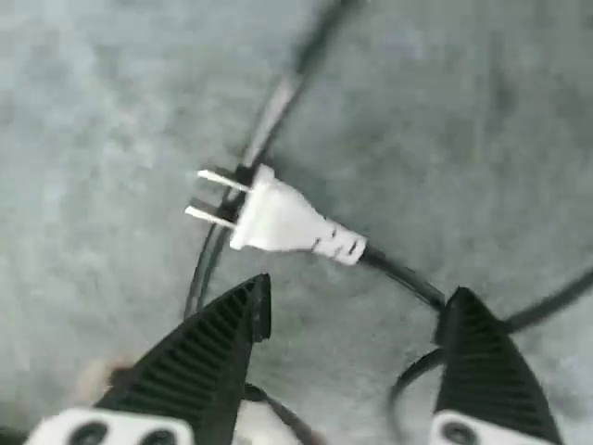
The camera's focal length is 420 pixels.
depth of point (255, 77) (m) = 0.116
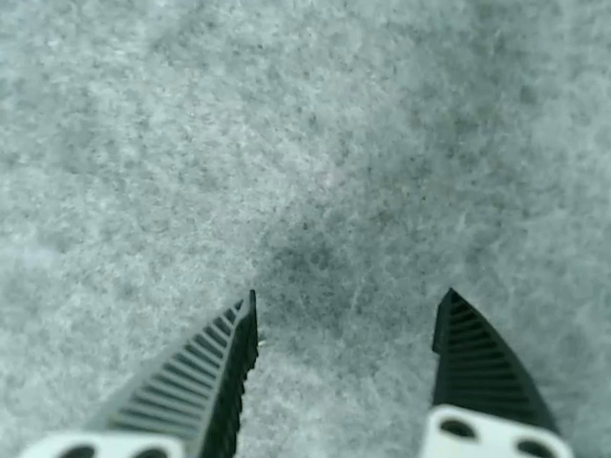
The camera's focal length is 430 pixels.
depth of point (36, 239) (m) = 0.123
